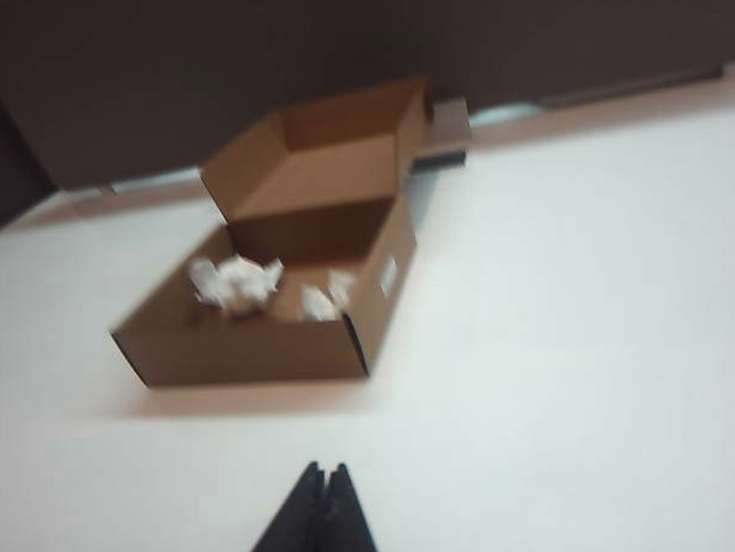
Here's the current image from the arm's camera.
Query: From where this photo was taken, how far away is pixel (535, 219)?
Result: 523 mm.
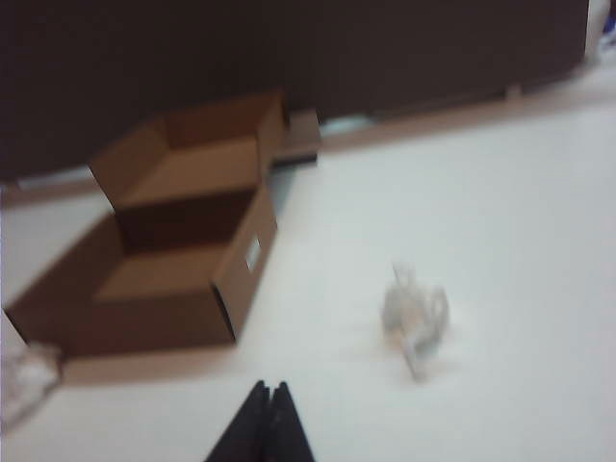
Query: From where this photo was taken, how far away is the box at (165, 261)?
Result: 517 mm.
